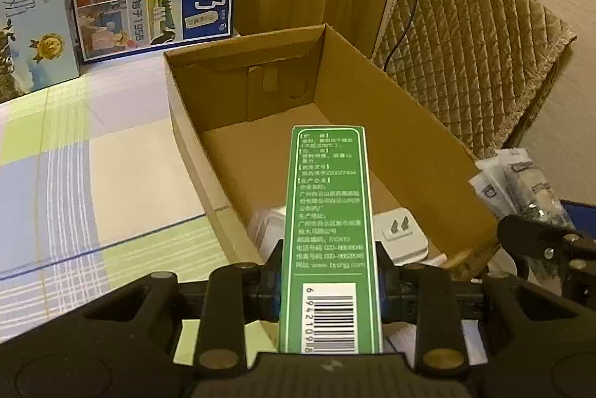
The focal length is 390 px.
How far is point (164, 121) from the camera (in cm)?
49.3
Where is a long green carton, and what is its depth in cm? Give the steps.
Location: (329, 221)
Endpoints: (284, 239), (374, 239)
Size in pixels = 374 - 284 = 90 px
Actual size ≈ 2.9 cm
Depth = focal length × actual size / size in pixels = 390 × 2.9 / 90 = 12.6 cm
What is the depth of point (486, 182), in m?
0.195
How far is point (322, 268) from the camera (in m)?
0.114
